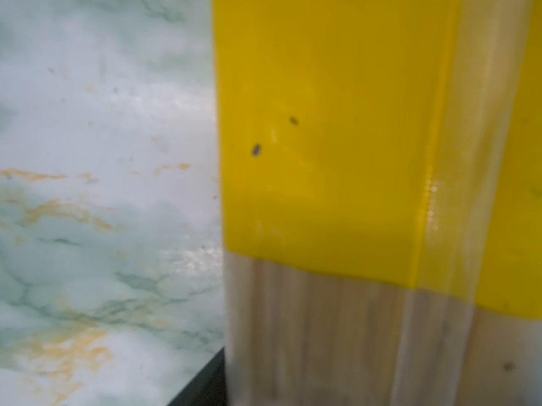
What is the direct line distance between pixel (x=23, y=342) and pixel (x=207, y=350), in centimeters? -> Estimated: 5.9 cm.
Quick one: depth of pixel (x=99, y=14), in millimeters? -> Close to 80 mm.
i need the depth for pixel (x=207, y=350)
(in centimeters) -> Pixel (x=207, y=350) sits about 10.0 cm away.
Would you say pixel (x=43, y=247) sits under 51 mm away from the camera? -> No.
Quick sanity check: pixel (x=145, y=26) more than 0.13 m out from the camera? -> No.
